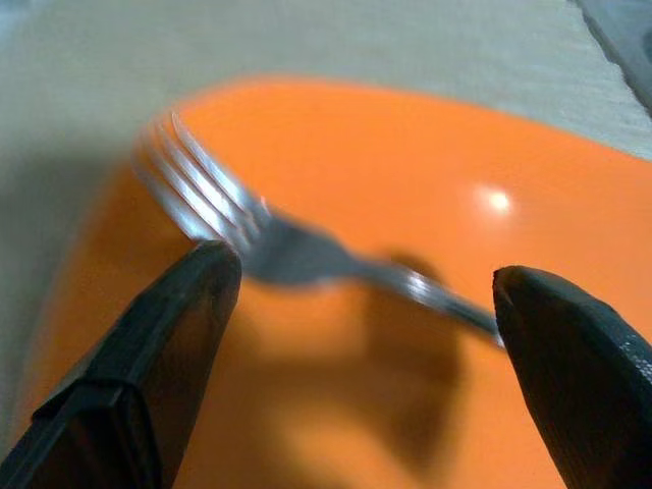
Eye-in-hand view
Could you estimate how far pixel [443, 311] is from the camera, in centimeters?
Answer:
Pixel [443, 311] sits about 11.4 cm away.
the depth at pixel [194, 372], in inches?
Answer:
About 3.0 in.
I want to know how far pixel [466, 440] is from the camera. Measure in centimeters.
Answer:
Pixel [466, 440] sits about 9.7 cm away.
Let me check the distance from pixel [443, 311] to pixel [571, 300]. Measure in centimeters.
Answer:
~4.0 cm
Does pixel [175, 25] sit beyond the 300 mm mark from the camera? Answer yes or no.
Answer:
No.
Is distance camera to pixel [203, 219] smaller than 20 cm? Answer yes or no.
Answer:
Yes.
